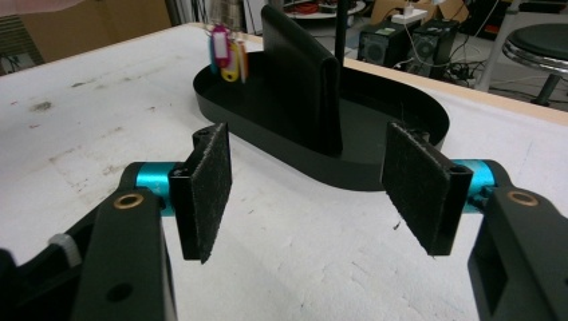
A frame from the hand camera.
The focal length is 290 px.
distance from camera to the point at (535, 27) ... 34.6 inches
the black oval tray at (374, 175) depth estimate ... 8.8 inches
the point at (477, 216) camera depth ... 8.3 inches
